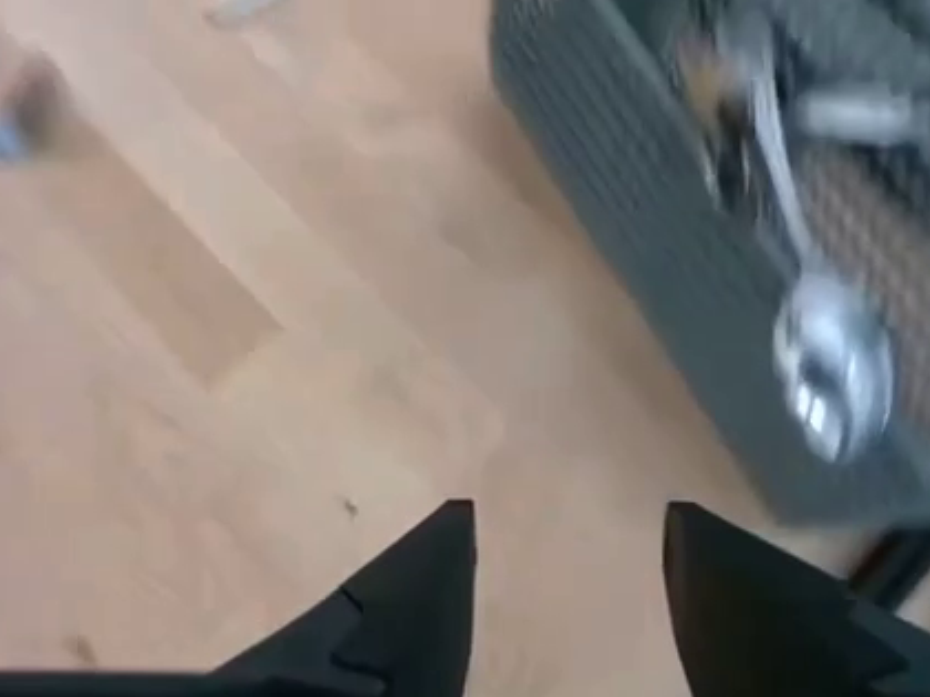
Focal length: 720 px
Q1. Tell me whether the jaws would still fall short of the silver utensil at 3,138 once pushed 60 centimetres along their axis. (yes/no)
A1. no

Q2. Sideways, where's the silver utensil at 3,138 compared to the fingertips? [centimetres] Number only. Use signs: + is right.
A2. -27.4

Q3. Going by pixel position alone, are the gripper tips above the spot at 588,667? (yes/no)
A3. yes

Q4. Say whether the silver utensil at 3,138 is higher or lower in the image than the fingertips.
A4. higher

